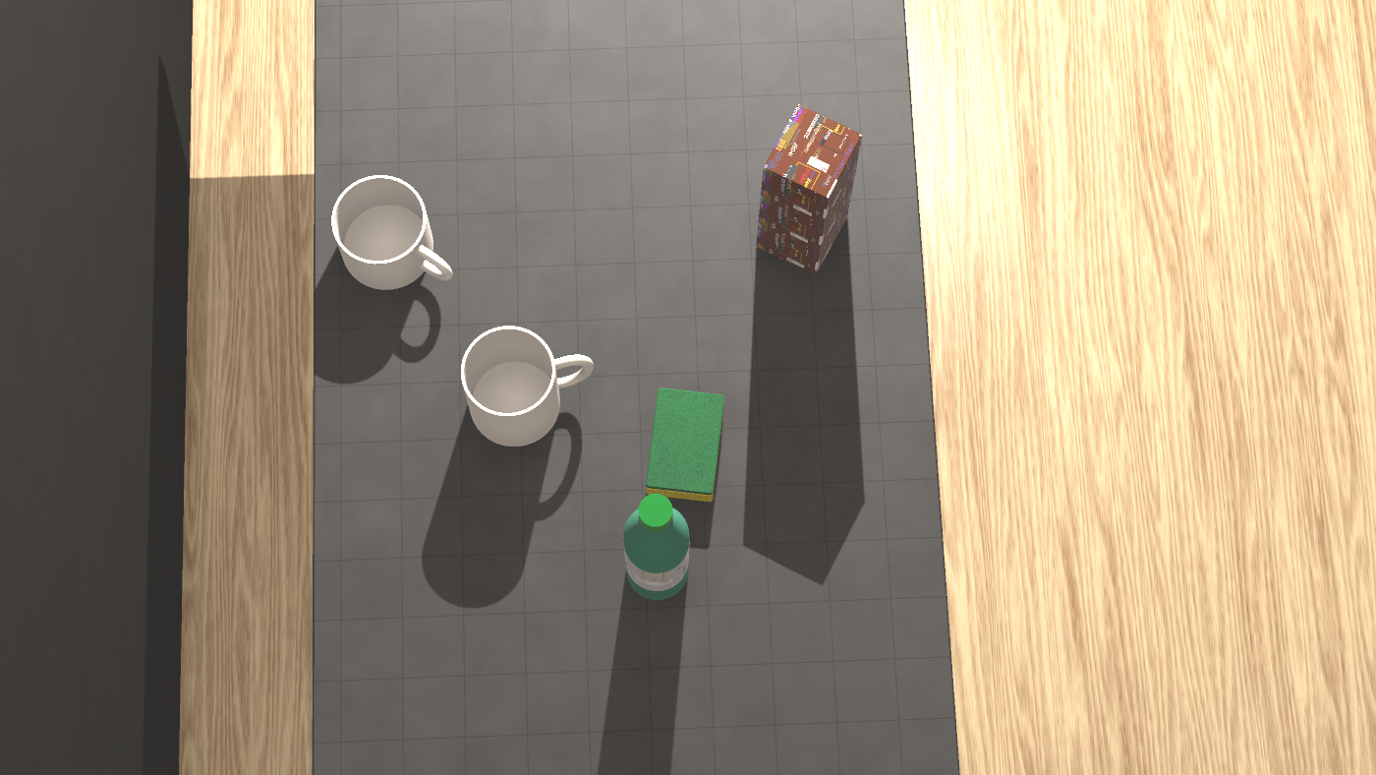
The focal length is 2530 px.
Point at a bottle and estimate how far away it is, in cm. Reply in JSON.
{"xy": [657, 549], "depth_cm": 226.2}
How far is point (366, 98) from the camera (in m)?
2.569
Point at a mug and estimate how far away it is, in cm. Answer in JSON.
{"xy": [385, 233], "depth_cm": 252.2}
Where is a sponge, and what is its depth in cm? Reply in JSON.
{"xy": [685, 445], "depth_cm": 243.0}
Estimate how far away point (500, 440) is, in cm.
244.5
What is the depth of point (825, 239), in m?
2.443
